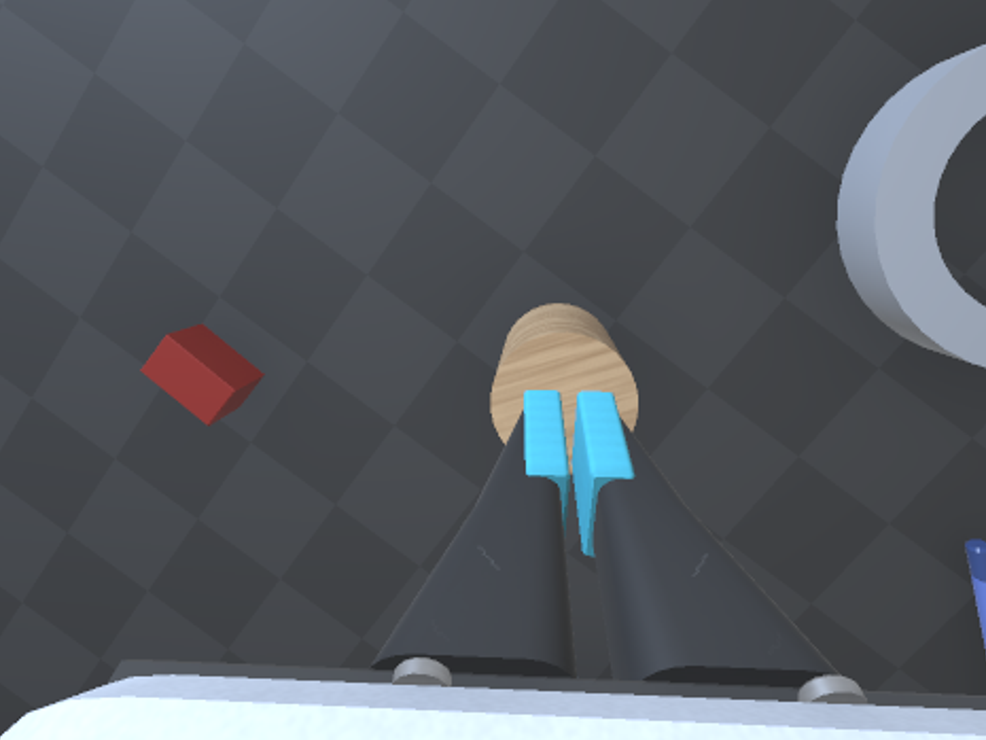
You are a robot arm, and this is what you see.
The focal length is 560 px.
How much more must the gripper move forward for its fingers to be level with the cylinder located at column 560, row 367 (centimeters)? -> 6.0
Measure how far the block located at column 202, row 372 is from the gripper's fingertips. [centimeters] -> 16.6
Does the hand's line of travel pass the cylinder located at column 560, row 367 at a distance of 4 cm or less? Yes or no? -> yes
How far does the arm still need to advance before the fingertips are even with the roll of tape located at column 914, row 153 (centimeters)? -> 10.8
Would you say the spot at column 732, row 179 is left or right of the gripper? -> right
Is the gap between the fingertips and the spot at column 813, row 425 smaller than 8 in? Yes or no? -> yes
